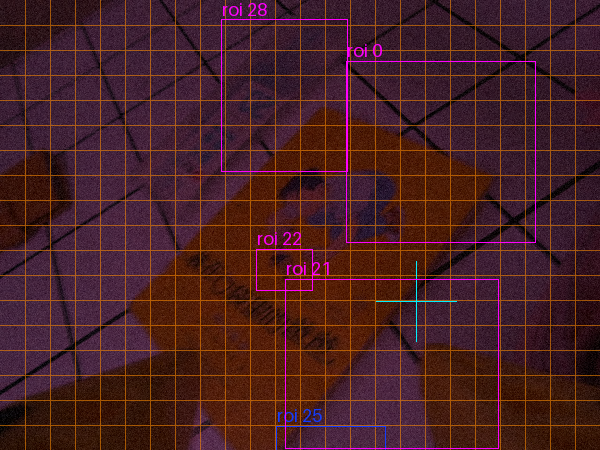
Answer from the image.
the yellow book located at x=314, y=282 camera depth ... 228 mm
